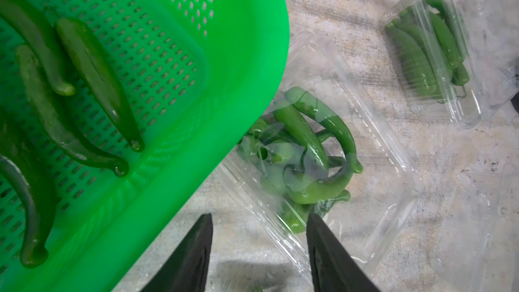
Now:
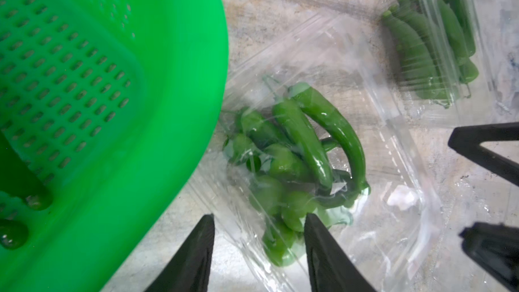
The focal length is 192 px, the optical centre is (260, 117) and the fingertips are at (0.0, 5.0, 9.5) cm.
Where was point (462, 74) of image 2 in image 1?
[456, 76]
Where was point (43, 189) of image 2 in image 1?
[140, 138]
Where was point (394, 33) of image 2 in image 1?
[396, 41]
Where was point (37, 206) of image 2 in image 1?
[137, 149]
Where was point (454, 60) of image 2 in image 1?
[446, 64]
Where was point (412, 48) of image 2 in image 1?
[411, 54]
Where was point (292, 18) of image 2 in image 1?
[313, 27]
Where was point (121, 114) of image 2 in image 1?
[189, 91]
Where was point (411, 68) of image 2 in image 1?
[410, 69]
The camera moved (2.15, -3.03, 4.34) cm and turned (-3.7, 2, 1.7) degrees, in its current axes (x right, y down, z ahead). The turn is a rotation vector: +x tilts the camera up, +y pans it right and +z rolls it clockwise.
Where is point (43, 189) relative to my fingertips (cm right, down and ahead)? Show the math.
Match in image 1: (140, 138)
Lens distortion: small
Corrected for the turn = (140, 138) rotated by (3.7, -2, -1.7) degrees = (132, 130)
Disparity in x = 132 - 43 = 89 px
Pixels from centre = 132 - 260 = -128 px
Depth = (focal length · move right - pixels from centre · move ahead) / disparity = (192 · 2.15 - (-128) · 4.34) / 89 = (412.8 - (-555.52)) / 89 = 968.32 / 89 = 10.9 cm
Right of the camera ≈ -12.4 cm
Down from the camera ≈ 3.8 cm
Offset = (right, down, depth) - fingertips = (-12.4, 3.8, 10.9) - (0.0, 5.0, 9.5) = (-12.4, -1.2, 1.4) cm
Would closing now pinch that exact spot? no
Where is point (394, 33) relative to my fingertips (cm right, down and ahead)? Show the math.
Match in image 1: (396, 41)
Lens distortion: small
Corrected for the turn = (396, 41) rotated by (3.7, -2, -1.7) degrees = (387, 24)
Disparity in y = 24 - 33 = -9 px, too small to triangulate
Estimated depth ≈ 21.5 cm
Right of the camera ≈ 15.0 cm
Down from the camera ≈ -8.8 cm
Offset = (right, down, depth) - fingertips = (15.0, -8.8, 21.5) - (0.0, 5.0, 9.5) = (15.0, -13.8, 12.0) cm
Would closing now pinch that exact spot? no
